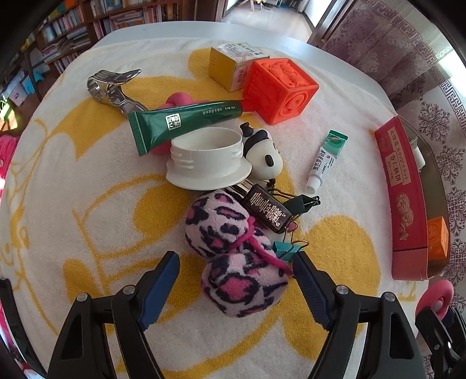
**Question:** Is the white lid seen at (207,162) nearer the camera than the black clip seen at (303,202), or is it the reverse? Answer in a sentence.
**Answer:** In this photo, of the white lid seen at (207,162) and the black clip seen at (303,202), the one closer to the camera is the white lid.

